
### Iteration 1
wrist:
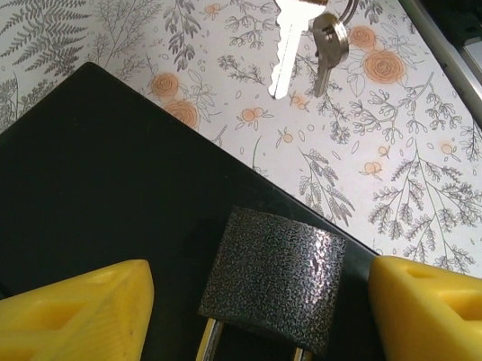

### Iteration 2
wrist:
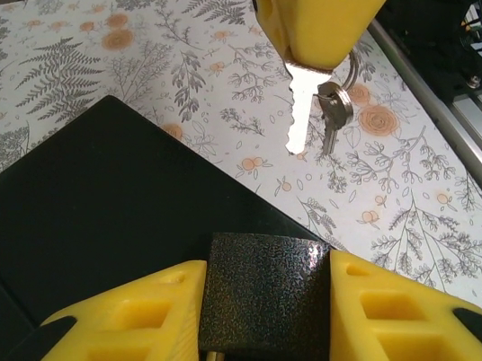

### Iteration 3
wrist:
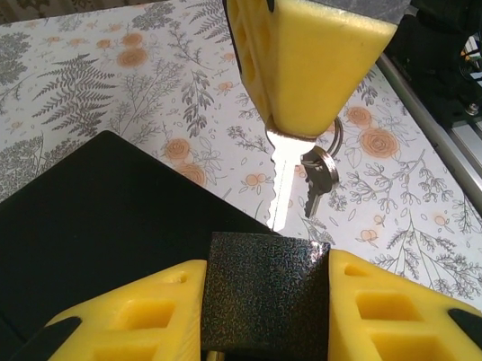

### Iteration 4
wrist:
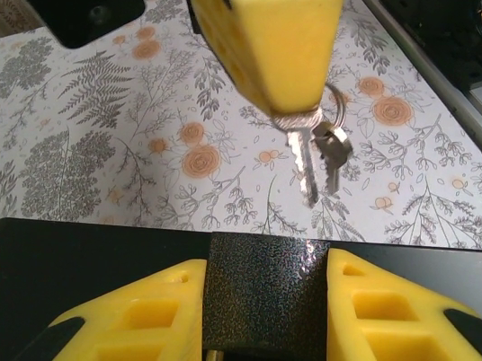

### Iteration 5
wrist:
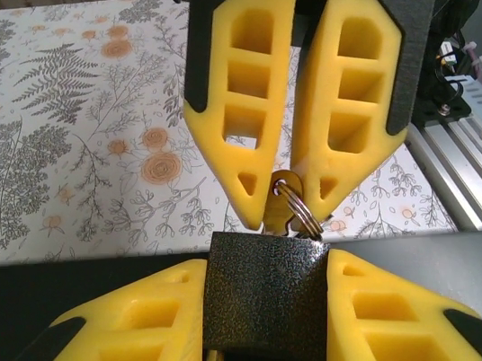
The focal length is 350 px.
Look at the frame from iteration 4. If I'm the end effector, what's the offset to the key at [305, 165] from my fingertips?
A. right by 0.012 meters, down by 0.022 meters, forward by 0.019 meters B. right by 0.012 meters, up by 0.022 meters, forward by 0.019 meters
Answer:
B
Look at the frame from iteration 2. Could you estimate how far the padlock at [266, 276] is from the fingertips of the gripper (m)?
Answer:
0.009 meters
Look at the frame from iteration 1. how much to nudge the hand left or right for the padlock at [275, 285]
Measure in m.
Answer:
right by 0.003 meters
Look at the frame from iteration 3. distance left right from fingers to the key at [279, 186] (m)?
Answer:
right by 0.005 meters
